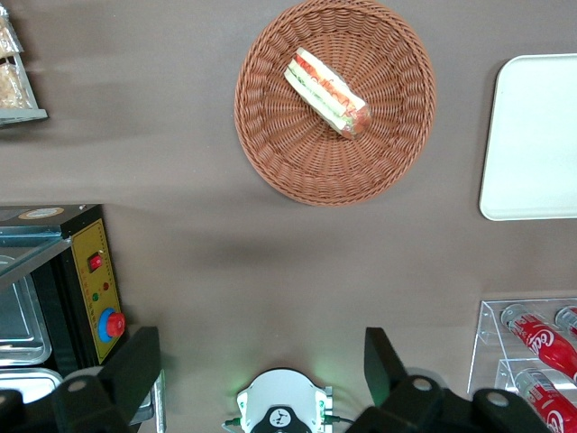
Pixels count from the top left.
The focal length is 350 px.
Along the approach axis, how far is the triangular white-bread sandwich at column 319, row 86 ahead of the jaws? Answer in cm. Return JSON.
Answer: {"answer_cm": 34.1}
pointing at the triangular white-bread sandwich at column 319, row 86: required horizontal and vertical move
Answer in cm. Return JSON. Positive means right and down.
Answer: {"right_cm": 5.3, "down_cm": -18.0}
